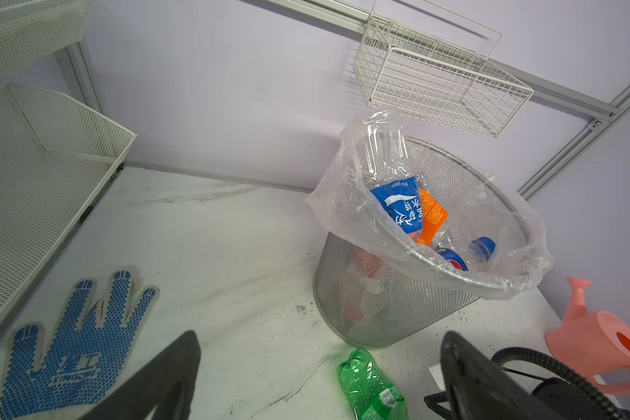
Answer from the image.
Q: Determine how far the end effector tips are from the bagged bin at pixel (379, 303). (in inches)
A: That's about 10.0 in.
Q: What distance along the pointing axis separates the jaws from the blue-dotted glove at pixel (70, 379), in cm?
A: 12.6 cm.
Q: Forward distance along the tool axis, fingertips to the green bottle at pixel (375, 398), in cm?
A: About 14.7 cm.
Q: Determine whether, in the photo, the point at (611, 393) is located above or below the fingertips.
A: In the photo, the point at (611, 393) is below the fingertips.
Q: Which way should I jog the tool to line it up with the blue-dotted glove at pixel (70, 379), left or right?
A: I'd say left.
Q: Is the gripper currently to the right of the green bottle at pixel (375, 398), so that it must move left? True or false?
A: false
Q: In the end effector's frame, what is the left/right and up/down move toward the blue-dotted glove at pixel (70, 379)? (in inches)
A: The gripper should go 12.7 in to the left and 9.2 in down.
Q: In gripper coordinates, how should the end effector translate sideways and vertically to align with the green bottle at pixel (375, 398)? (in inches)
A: The sideways and vertical offset from the gripper's axis to the green bottle at pixel (375, 398) is 3.3 in to the right and 12.8 in down.
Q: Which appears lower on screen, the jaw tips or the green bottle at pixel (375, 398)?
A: In the image, the green bottle at pixel (375, 398) appears lower than the jaw tips.
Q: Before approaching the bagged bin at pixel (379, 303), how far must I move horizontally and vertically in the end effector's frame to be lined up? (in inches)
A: The alignment correction needed for the bagged bin at pixel (379, 303) in the gripper's frame is 3.2 in to the right and 6.5 in down.
